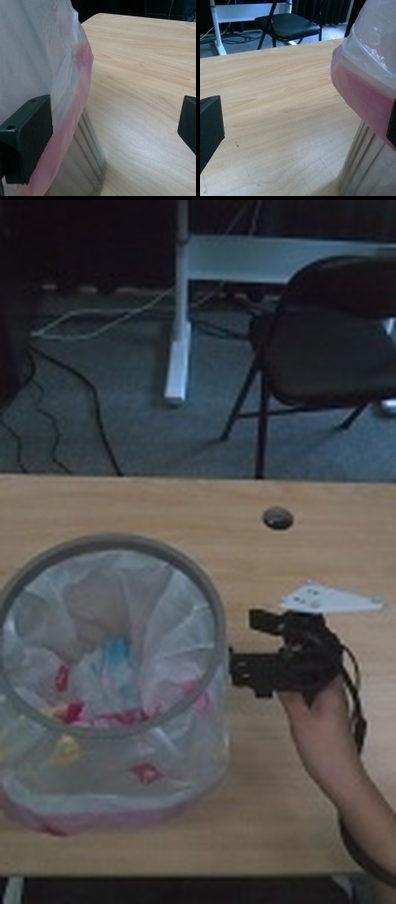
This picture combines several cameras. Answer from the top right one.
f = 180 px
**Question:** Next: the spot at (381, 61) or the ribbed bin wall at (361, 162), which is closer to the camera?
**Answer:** spot at (381, 61)

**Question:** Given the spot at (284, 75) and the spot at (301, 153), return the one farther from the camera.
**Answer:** spot at (284, 75)

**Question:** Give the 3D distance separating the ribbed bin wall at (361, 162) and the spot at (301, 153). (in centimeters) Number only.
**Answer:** 10.0

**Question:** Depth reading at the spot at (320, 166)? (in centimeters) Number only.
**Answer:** 24.5

